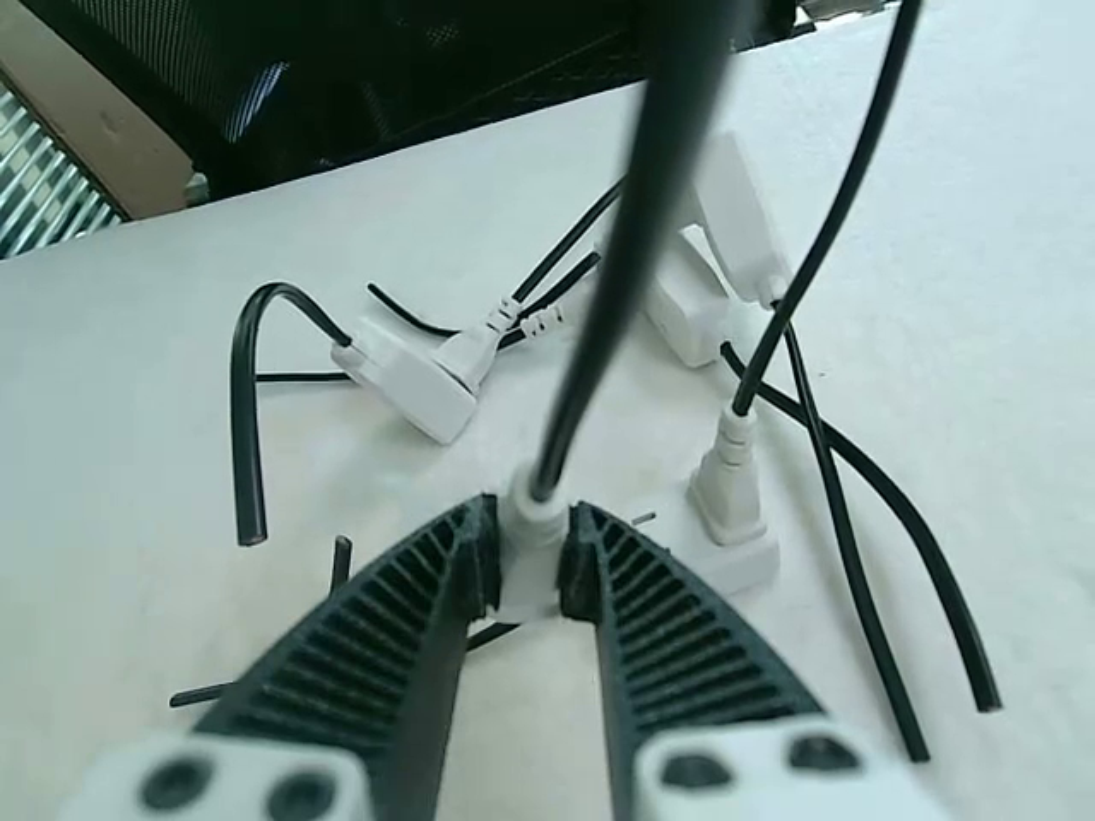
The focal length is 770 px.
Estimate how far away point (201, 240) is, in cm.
41.0
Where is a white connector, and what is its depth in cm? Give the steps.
Position in the image: (534, 529)
Endpoints: (501, 543), (561, 546)
Size in pixels = √((561 − 501)² + (546 − 543)²) = 60 px
True size ≈ 1.0 cm
Depth = focal length × true size ÷ size in pixels = 770 × 1.0 ÷ 60 = 12.8 cm
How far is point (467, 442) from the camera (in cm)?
27.6
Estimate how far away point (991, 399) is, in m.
0.236
